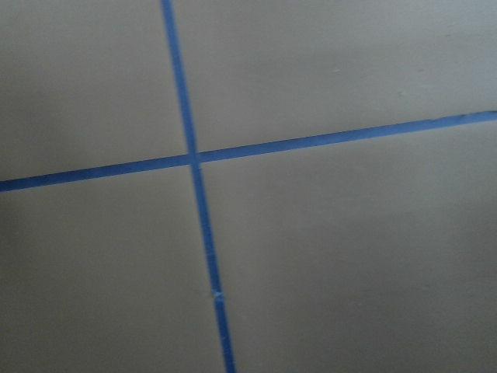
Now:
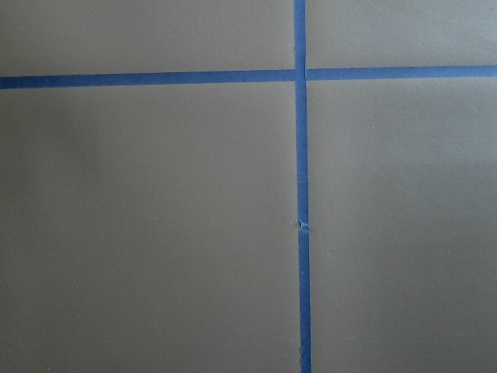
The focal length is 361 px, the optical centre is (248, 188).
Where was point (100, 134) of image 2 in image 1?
[18, 234]
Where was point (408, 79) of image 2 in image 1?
[295, 150]
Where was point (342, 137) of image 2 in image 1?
[241, 210]
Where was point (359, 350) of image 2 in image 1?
out of view
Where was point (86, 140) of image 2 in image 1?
[6, 241]
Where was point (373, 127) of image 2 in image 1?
[268, 197]
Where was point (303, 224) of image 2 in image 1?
[217, 294]
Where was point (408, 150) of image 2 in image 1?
[304, 213]
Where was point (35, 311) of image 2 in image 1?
out of view
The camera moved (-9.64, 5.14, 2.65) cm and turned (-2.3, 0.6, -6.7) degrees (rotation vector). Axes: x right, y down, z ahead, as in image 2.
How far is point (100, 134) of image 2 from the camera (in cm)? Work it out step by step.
Match in image 1: (18, 234)
Lens distortion: small
Corrected for the turn = (18, 234) rotated by (2.3, -0.6, 6.7) degrees = (10, 192)
Disparity in x = 10 - 100 = -90 px
Pixels from centre = 10 - 248 = -238 px
Depth = (focal length × move right - pixels from centre × move ahead) / disparity = (361 × (-9.64) - (-238) × 2.65) / (-90) = (-3480.04 - (-630.7)) / (-90) = -2849.34 / (-90) = 31.7 cm
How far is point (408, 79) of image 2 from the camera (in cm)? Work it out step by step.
Match in image 1: (295, 150)
Lens distortion: small
Corrected for the turn = (295, 150) rotated by (2.3, -0.6, 6.7) degrees = (296, 141)
Disparity in x = 296 - 408 = -112 px
Pixels from centre = 296 - 248 = 48 px
Depth = (focal length × move right - pixels from centre × move ahead) / disparity = (361 × (-9.64) - 48 × 2.65) / (-112) = (-3480.04 - 127.2) / (-112) = -3607.24 / (-112) = 32.2 cm
